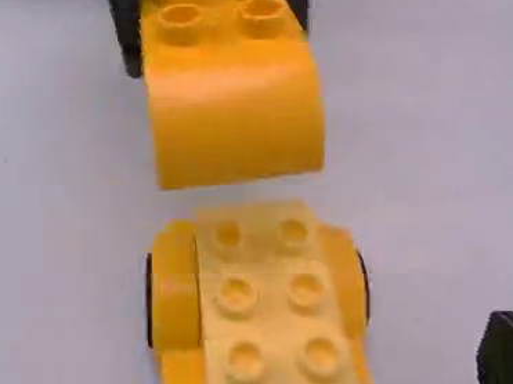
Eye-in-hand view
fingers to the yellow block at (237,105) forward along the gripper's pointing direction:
20 mm
